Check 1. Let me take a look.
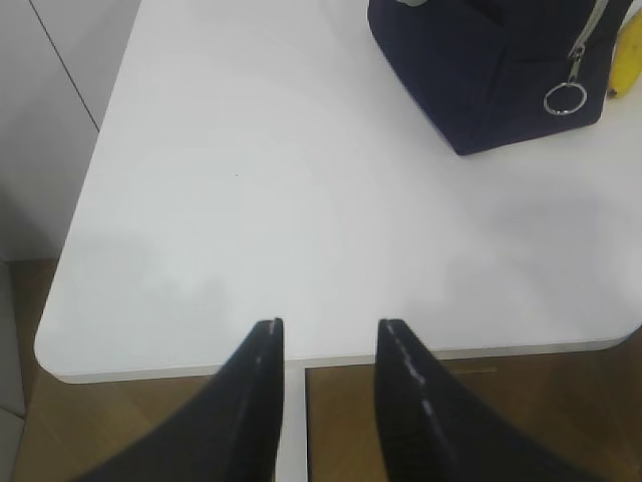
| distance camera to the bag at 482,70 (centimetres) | 36 |
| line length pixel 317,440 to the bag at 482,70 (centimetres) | 87 |
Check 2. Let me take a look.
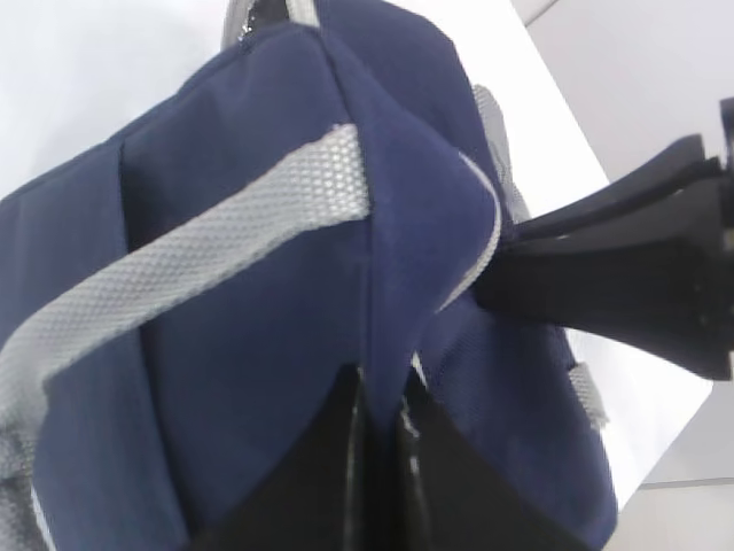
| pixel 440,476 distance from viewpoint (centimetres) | 8 |
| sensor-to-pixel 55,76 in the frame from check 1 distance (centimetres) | 86 |
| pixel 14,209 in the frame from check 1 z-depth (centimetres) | 115 |
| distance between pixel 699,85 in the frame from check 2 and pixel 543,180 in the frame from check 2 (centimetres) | 29 |
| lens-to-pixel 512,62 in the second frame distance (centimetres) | 75 |
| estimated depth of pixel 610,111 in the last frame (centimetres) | 86 |
